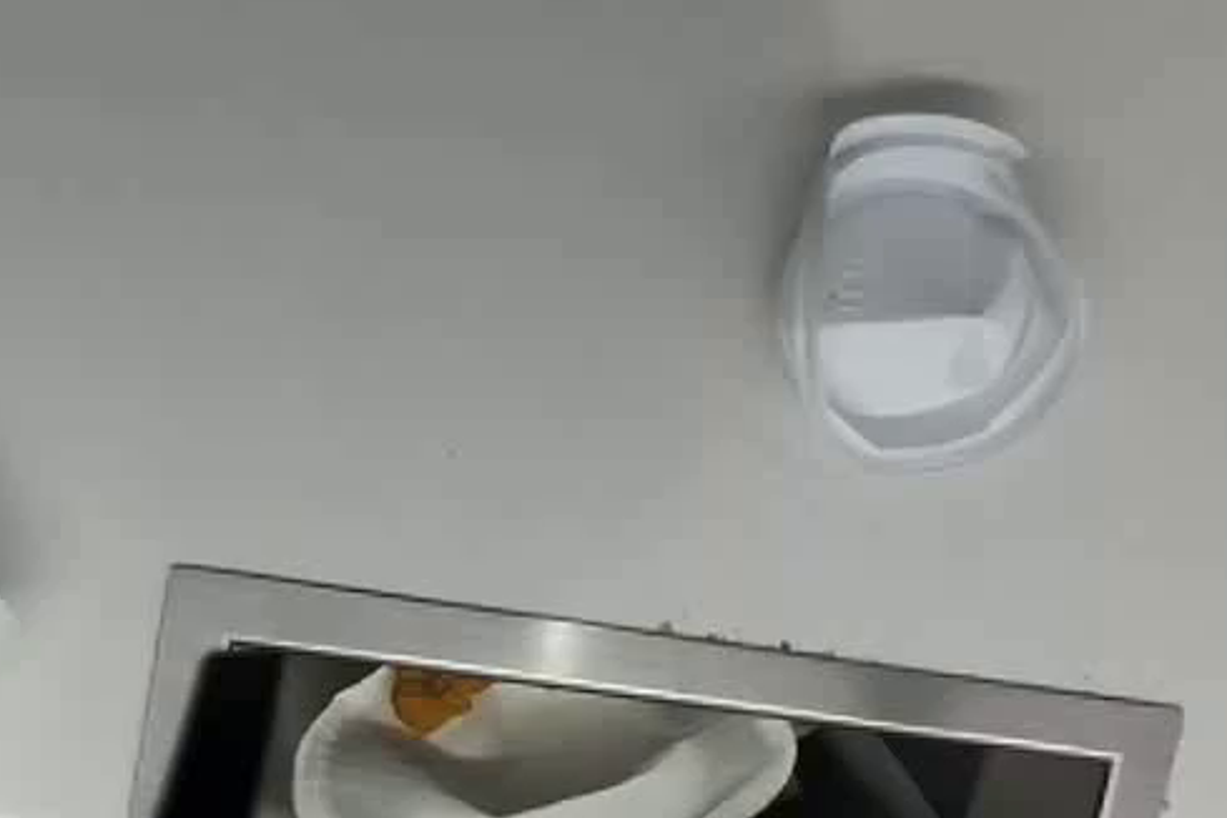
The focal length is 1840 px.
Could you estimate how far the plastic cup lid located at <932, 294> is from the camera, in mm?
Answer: 478 mm.
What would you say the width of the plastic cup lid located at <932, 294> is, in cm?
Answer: 8 cm.
